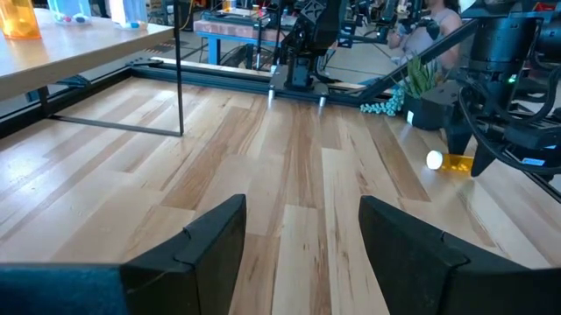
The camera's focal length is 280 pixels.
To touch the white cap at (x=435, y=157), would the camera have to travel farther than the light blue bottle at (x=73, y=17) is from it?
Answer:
yes
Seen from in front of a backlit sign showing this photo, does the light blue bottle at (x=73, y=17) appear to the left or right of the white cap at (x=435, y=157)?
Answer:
left
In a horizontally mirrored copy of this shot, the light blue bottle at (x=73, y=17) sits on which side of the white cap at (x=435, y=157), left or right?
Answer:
right
